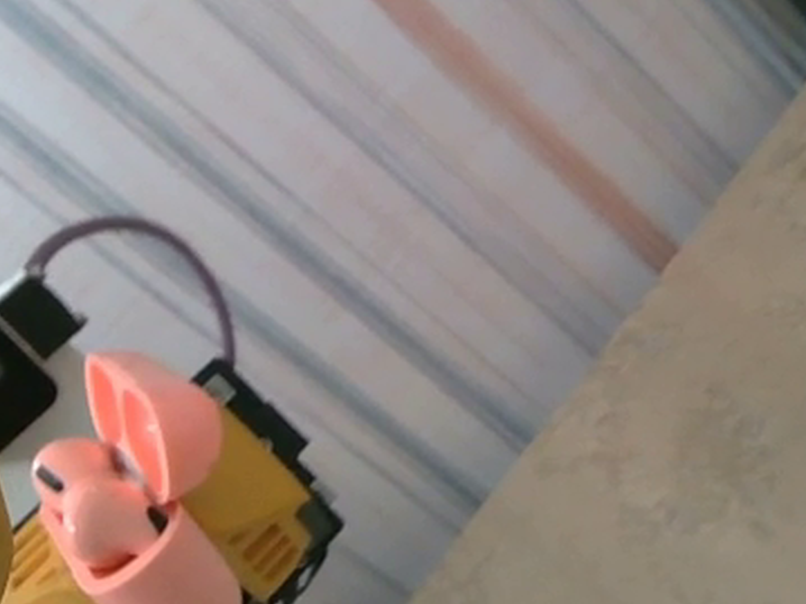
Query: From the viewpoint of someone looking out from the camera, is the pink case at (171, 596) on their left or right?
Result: Left.
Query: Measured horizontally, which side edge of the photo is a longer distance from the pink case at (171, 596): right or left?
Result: Right.
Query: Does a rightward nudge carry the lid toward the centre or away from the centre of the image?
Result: Toward the centre.
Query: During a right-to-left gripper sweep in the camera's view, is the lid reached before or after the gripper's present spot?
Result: After.
